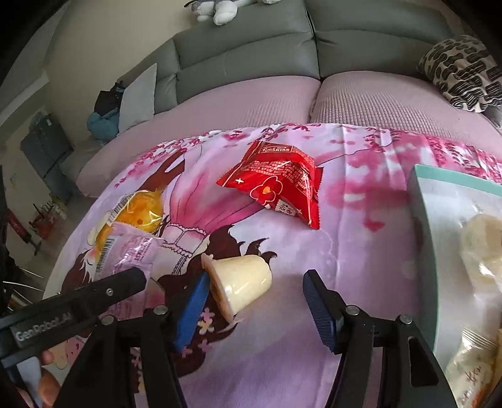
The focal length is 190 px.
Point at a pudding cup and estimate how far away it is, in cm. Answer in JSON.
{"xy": [242, 282], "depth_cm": 10.8}
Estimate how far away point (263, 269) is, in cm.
11.8
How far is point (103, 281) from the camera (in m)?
0.087
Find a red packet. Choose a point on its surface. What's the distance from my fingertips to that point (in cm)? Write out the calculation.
Where the fingertips would meet: pixel (256, 274), depth ≈ 12.9 cm
Red packet: pixel (276, 182), depth ≈ 14.6 cm
Forward = object depth − fingertip depth = 14.6 − 12.9 = 1.7 cm
Right of the fingertips ≈ 1.6 cm
Down from the fingertips ≈ -6.7 cm
Straight-line distance = √(forward² + right² + down²) = √(1.7² + 1.6² + (-6.7)²) = 7.1 cm
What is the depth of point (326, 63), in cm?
54.9
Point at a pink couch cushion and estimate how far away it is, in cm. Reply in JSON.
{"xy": [392, 104], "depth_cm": 24.7}
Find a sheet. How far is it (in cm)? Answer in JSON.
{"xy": [361, 251], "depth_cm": 11.9}
